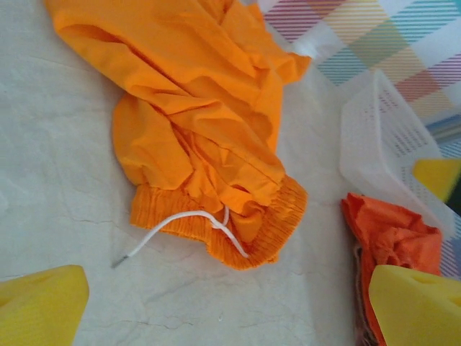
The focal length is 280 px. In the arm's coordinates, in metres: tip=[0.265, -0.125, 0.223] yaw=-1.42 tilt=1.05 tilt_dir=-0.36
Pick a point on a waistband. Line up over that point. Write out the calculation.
Waistband: pixel (284, 213)
Going straight down, the gripper lands at: (69, 290)
Gap right in the image: about 0.193 m
Gap up in the image: about 0.083 m
Image right, in the arm's axes = (cos(yaw), sin(yaw)) = (cos(-1.42), sin(-1.42)) = (0.150, -0.989)
Image up, in the arm's axes = (-sin(yaw), cos(yaw)) = (0.989, 0.150)
Move = gap right * image right + gap up * image up = 0.193 * (0.150, -0.989) + 0.083 * (0.989, 0.150) = (0.111, -0.178) m
New position = tip + move = (0.265, -0.125) + (0.111, -0.178) = (0.376, -0.303) m
Length of the move = sqrt(0.111^2 + (-0.178)^2) = 0.210 m
Lined up to begin with (within 0.02 m)? 0.210 >= 0.02, so no
